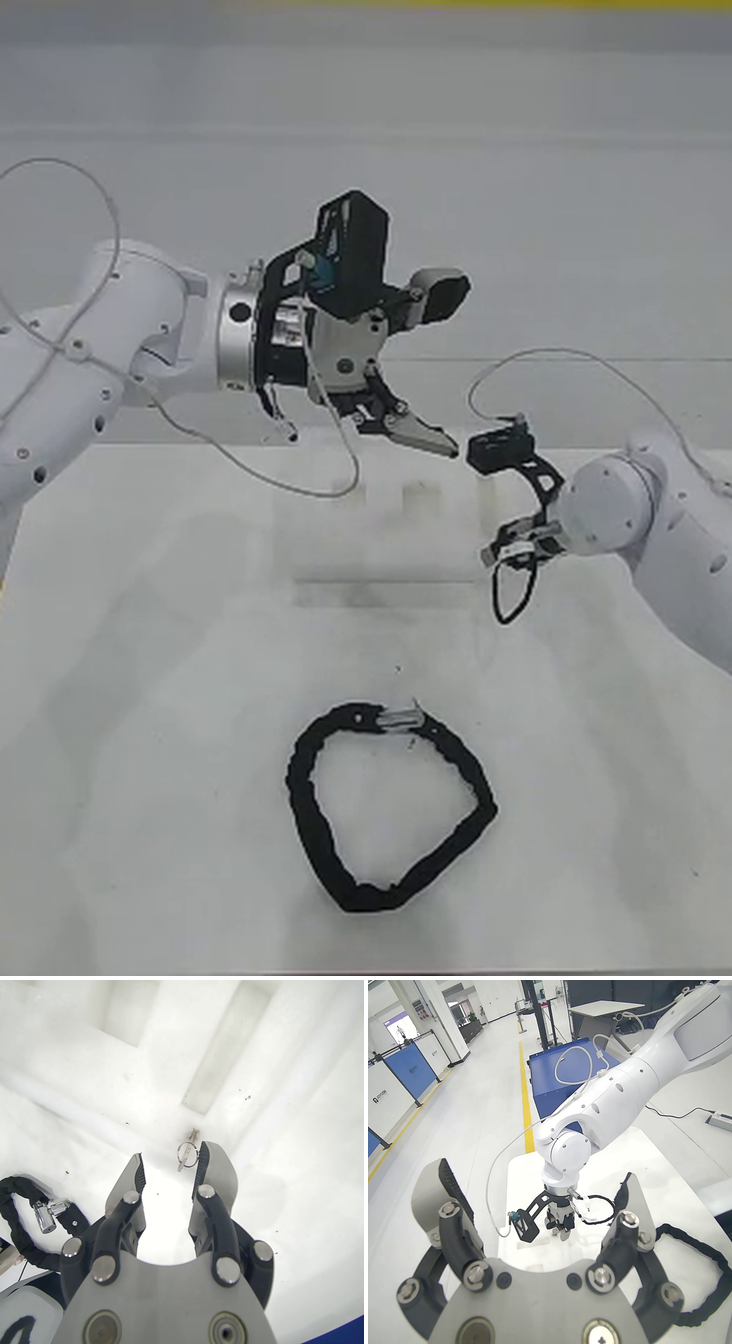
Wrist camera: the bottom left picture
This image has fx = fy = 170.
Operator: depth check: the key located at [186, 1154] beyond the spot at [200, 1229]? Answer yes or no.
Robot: Yes.
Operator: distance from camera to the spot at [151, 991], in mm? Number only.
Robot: 130
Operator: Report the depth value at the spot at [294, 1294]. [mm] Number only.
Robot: 258
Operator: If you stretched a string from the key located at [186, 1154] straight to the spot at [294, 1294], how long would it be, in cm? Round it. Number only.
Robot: 29
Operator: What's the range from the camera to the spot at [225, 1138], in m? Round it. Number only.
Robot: 0.17
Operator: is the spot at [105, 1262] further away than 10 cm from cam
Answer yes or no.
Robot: No.
